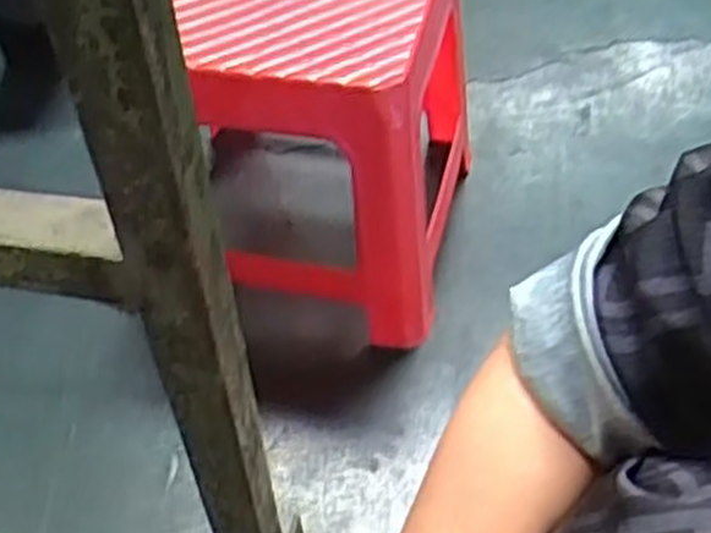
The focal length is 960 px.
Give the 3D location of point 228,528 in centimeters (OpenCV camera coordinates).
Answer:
(-6.8, 13.9, 50.6)

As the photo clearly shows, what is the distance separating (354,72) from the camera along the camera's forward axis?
700mm

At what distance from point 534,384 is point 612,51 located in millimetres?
913

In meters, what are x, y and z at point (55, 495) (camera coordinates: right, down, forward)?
(-0.247, 0.189, 0.775)

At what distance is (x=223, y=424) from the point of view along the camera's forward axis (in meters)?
0.430

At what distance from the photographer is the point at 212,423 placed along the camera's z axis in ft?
1.410

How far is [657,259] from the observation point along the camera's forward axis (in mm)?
323

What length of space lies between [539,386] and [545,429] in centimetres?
1.7

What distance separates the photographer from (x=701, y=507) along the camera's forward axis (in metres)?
0.289

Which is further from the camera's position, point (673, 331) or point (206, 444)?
point (206, 444)

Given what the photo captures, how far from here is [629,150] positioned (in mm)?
1061

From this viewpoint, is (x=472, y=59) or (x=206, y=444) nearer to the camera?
(x=206, y=444)

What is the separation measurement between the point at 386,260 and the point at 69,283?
0.435m

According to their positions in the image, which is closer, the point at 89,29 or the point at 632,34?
the point at 89,29

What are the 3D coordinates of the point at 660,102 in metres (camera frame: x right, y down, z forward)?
(0.349, -0.189, 1.132)

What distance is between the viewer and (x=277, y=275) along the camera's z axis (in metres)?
0.817

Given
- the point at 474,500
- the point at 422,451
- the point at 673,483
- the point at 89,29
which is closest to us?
the point at 89,29

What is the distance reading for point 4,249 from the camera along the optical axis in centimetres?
36.5

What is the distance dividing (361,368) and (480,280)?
0.146 meters

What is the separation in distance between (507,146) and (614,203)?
13.4 cm

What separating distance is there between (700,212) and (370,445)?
0.525m

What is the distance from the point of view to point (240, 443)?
45.4cm

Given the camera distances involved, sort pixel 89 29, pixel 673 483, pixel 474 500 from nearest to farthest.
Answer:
pixel 89 29, pixel 673 483, pixel 474 500
